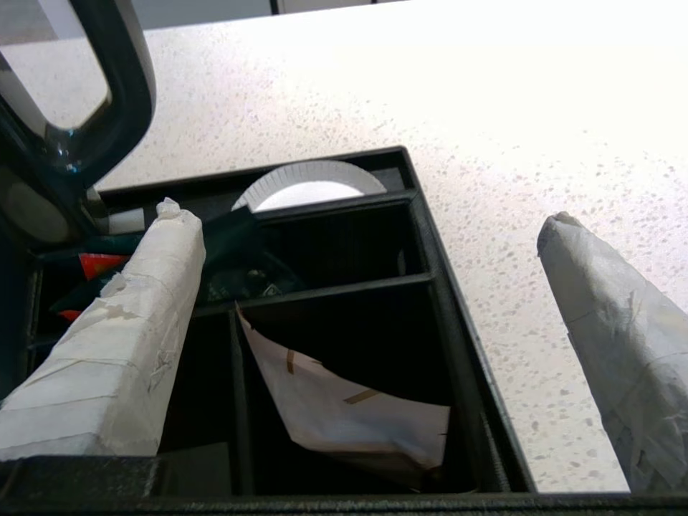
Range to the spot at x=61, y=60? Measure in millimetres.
405 millimetres
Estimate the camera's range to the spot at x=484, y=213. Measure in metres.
0.285 metres
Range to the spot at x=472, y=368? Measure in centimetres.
15.7 centimetres
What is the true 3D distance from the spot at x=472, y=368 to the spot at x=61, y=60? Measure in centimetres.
44.3 centimetres
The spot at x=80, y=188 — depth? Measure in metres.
0.192 metres
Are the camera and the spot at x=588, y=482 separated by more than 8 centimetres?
yes
